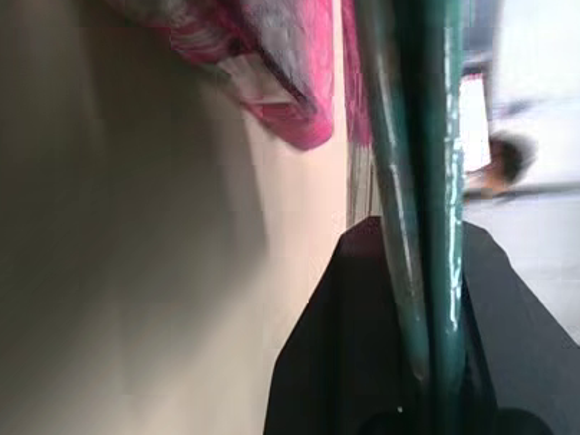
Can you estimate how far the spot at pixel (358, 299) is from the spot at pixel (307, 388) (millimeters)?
It's about 13 mm.

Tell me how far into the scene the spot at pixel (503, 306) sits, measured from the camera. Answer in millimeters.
67 mm.

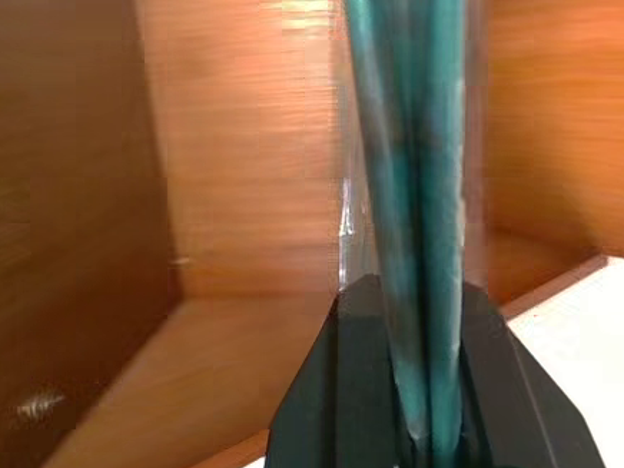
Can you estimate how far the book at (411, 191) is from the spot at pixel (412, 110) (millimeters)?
It's about 9 mm.

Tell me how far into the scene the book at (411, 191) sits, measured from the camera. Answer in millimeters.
65 mm.

